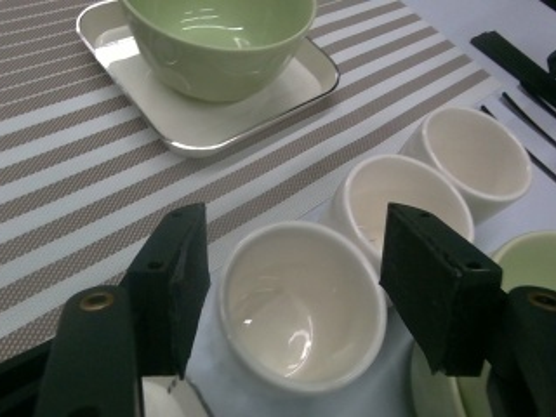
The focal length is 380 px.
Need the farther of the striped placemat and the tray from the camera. The tray.
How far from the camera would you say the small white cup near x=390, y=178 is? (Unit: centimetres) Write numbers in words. Nineteen centimetres.
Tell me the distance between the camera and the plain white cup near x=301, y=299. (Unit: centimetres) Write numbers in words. Nineteen centimetres.
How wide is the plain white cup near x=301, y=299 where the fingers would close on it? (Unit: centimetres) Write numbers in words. Six centimetres.
